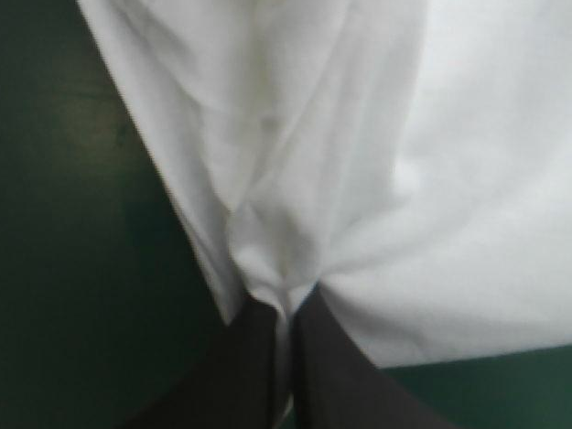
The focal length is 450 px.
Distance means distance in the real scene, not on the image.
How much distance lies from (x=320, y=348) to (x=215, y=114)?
5.7 cm

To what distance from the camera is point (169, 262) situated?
0.113 m

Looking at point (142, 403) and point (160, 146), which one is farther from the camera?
point (142, 403)

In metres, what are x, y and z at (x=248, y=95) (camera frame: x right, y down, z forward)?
(-0.009, -0.028, 0.104)

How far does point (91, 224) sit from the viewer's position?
109 mm

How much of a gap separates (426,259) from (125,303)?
0.254ft

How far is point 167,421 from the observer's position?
6.2cm

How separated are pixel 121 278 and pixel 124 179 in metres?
0.026

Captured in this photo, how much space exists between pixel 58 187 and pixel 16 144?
13mm

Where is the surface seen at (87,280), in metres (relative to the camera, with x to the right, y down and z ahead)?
(-0.050, 0.016, 0.115)

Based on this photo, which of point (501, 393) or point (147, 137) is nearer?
point (147, 137)

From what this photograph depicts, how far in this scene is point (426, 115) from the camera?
0.356 ft

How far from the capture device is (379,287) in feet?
0.380

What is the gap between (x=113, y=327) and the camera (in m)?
0.120

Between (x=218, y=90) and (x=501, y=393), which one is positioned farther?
(x=501, y=393)

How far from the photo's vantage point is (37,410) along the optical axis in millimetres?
133

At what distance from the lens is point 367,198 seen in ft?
0.361
